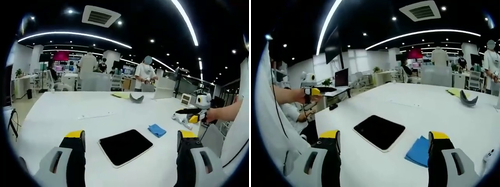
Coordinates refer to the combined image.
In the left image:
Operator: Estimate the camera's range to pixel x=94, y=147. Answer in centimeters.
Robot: 28.2cm
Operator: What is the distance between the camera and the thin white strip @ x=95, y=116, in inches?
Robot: 20.3in
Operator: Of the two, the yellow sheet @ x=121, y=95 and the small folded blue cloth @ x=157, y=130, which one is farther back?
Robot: The yellow sheet
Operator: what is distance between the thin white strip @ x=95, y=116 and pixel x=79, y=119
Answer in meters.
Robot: 0.120m
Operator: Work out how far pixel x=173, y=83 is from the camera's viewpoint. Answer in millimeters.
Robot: 1518mm
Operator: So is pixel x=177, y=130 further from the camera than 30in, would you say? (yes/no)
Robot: No
